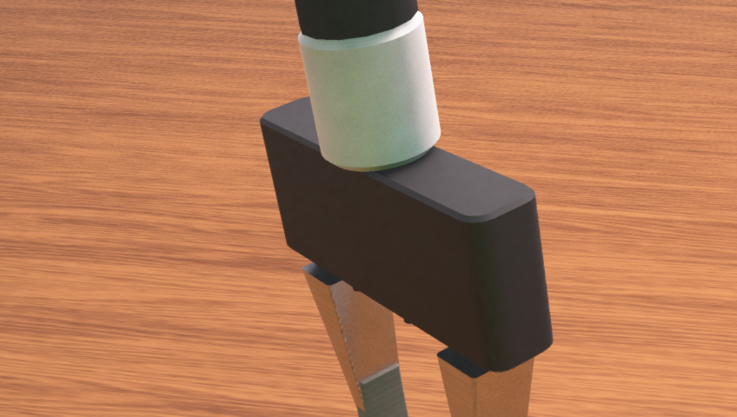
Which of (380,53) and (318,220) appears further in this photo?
(318,220)

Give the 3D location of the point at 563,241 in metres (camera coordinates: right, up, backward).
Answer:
(0.227, -0.038, -1.494)

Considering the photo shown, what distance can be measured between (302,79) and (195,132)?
26.1 cm

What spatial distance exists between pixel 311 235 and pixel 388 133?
0.08m

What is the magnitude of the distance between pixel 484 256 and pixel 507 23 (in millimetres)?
1913

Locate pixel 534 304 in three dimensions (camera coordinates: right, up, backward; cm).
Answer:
(5.3, -3.1, -41.3)

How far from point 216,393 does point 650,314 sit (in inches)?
18.14

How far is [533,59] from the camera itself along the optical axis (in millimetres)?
2087

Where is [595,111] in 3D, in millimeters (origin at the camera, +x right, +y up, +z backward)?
(331, 141, -1874)

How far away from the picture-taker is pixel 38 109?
1.88m

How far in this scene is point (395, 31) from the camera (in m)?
0.41

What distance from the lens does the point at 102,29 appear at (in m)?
2.23

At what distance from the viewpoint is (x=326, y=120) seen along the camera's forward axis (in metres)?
0.43

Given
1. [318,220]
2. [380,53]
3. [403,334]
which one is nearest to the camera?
[380,53]

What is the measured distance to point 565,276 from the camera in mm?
1416

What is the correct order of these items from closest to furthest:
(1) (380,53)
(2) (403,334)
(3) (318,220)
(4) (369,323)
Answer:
1. (1) (380,53)
2. (3) (318,220)
3. (4) (369,323)
4. (2) (403,334)

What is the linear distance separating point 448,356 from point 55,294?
100.4cm

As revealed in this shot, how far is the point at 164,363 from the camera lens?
1.25 meters

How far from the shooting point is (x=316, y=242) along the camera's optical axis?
1.619 feet

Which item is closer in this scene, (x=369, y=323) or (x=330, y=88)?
(x=330, y=88)

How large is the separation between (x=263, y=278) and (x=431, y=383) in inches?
10.74

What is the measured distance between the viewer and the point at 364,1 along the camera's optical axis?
40.7cm
